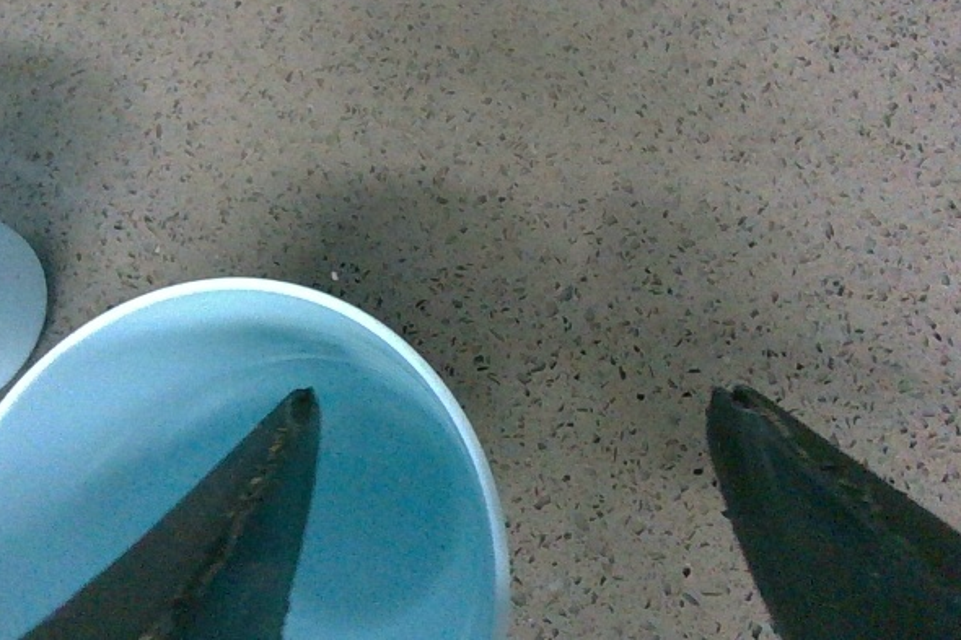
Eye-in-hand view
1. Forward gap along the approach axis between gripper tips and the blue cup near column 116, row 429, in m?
0.01 meters
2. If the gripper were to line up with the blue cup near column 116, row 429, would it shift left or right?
Left
